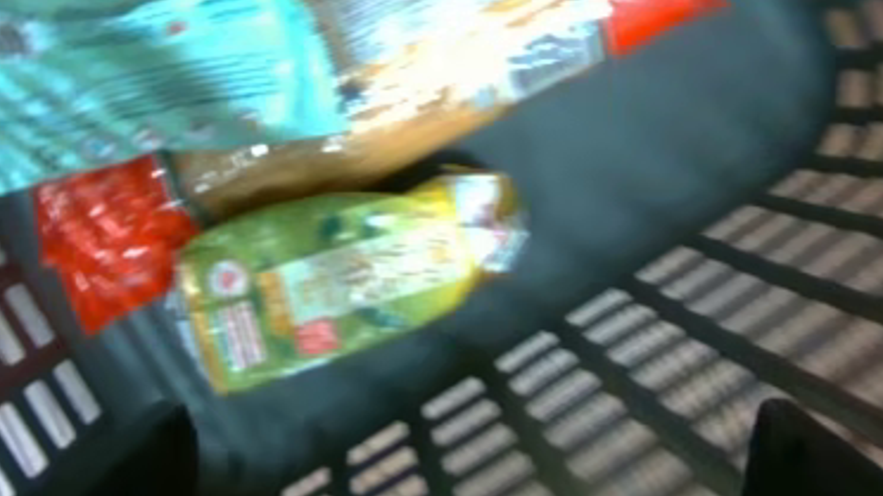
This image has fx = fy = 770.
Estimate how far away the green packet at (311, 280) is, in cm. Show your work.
Actual size ~ 14.1 cm
Endpoints: (180, 324), (520, 211)
Apparent size = sqrt((520 - 180)**2 + (324 - 211)**2) = 358 px
Distance = focal length * actual size / apparent size = 770 * 14.1 / 358 = 30.3 cm
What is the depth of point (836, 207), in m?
0.307
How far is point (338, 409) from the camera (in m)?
0.337
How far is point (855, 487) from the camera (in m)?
0.073
